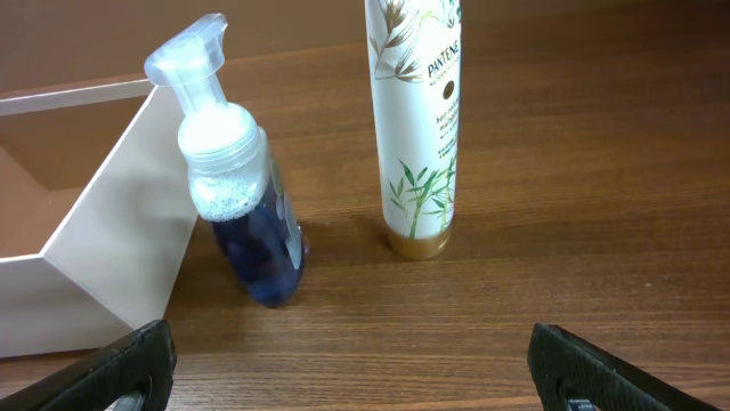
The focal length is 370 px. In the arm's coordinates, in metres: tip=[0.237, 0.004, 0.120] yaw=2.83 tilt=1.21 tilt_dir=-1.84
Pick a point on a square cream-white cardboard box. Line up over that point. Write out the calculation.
Square cream-white cardboard box: pixel (84, 289)
Spot straight below the gripper: below the picture
Error right in the picture ≈ -0.160 m
Error up in the picture ≈ 0.064 m
Picture right, in the arm's axes = (cos(yaw), sin(yaw)) = (cos(2.83), sin(2.83)) = (-0.952, 0.307)
Picture up, in the arm's axes = (-sin(yaw), cos(yaw)) = (-0.307, -0.952)
Move = error right · picture right + error up · picture up = -0.160 · (-0.952, 0.307) + 0.064 · (-0.307, -0.952) = (0.133, -0.110) m
New position = tip + move = (0.237, 0.004) + (0.133, -0.110) = (0.370, -0.106) m
Distance to move = √(0.133² + (-0.110)²) = 0.173 m
Already lined up (within 0.02 m)? 0.173 ≥ 0.02, so no
